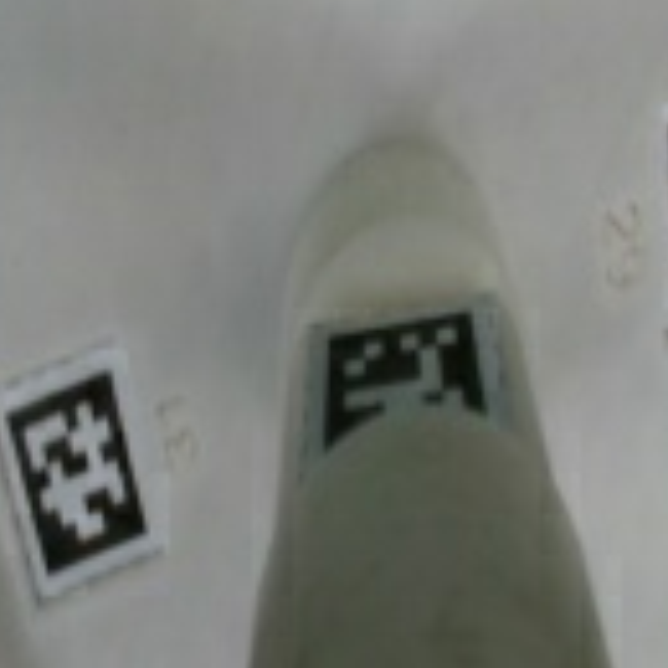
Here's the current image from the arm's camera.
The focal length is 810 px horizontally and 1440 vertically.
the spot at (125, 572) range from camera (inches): 6
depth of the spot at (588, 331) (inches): 6
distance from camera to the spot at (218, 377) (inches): 6
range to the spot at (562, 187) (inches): 6
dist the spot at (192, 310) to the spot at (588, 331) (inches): 3
